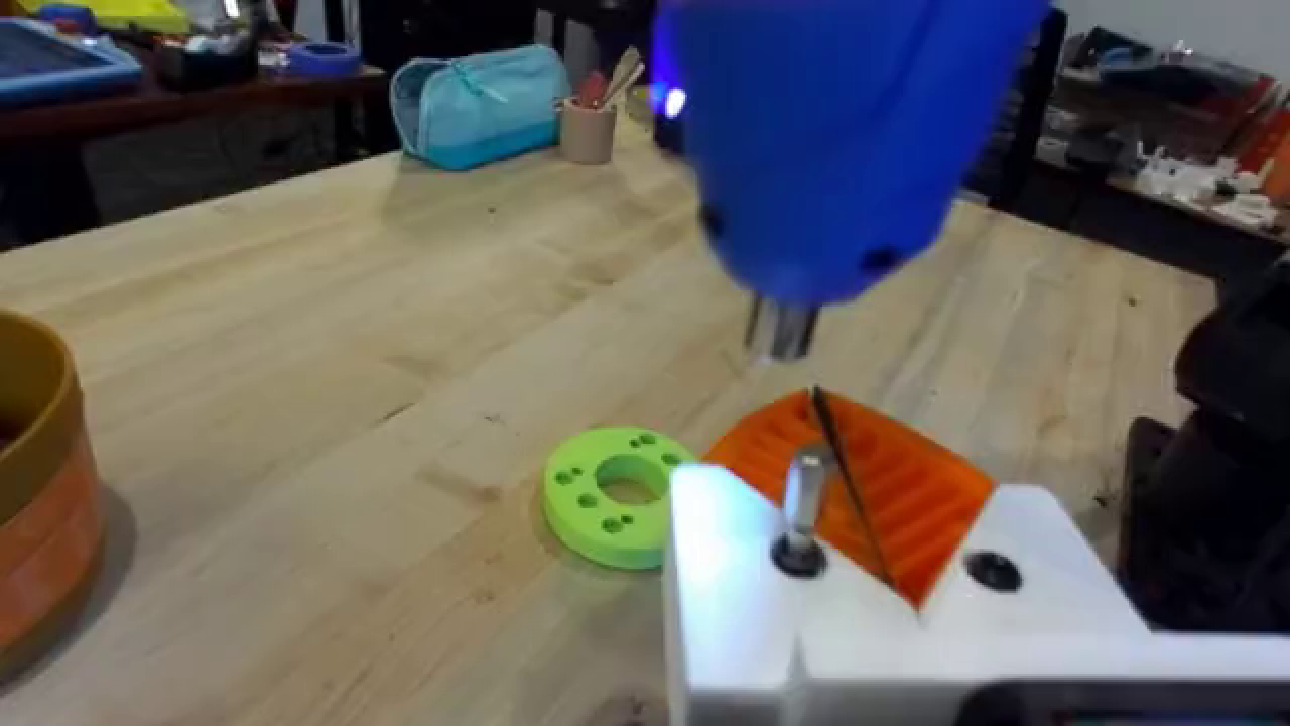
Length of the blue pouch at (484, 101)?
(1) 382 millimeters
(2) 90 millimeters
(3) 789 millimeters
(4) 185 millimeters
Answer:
4
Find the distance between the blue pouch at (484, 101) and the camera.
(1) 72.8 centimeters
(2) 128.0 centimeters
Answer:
1
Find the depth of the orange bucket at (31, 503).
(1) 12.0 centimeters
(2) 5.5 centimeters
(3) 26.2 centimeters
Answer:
3
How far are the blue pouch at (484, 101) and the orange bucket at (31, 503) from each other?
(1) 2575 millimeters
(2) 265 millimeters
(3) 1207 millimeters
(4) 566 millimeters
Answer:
4
